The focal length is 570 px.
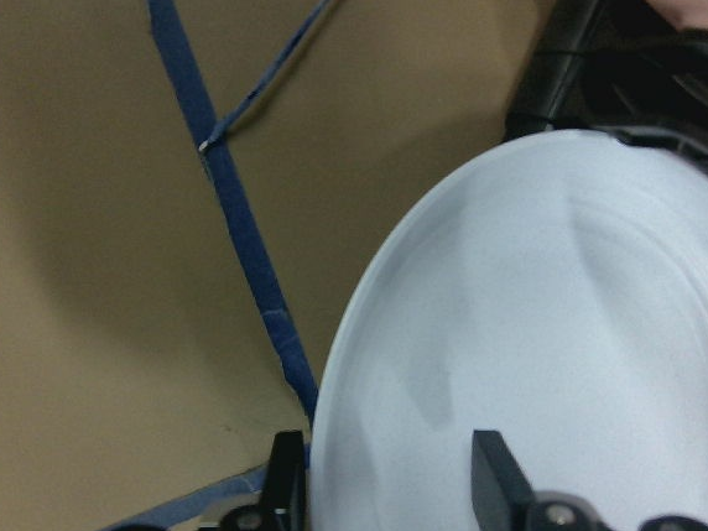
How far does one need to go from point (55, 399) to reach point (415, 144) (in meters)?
0.154

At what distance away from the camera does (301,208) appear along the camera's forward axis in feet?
0.665

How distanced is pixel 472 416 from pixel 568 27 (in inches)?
5.33

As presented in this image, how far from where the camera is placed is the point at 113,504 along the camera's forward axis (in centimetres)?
20.6

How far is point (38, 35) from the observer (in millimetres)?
174

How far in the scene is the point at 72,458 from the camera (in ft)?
0.653

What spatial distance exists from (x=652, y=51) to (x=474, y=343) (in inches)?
4.11

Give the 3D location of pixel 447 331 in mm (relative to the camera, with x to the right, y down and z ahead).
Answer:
(32, 22, 196)

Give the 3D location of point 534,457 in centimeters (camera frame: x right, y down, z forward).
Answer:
(6.1, 6.5, 19.8)

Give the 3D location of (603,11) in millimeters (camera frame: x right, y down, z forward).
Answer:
(80, -82, 185)

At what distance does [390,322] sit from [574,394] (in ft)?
0.250

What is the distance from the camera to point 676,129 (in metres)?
0.148

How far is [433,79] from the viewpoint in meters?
0.206

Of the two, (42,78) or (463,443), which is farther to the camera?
(463,443)

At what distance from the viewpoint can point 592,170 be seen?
185 mm

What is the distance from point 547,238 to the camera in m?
0.197

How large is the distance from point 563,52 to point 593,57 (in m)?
0.011

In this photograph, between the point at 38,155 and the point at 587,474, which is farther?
the point at 587,474

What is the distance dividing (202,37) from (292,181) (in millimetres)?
55

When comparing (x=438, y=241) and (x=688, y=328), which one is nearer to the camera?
(x=438, y=241)

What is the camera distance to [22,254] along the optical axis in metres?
0.184
